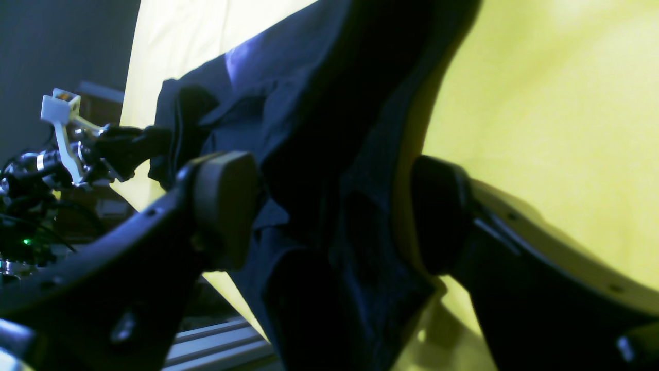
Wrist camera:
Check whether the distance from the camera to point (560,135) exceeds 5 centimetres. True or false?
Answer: True
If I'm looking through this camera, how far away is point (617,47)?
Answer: About 10.0 centimetres
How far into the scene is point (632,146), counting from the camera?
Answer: About 9.4 centimetres
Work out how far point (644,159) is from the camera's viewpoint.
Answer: About 9.2 centimetres
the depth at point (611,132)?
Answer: About 9.9 centimetres
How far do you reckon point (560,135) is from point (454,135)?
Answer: About 4.1 centimetres
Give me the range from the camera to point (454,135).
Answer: About 13.6 centimetres
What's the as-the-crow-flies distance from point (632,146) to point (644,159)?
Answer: About 0.6 centimetres
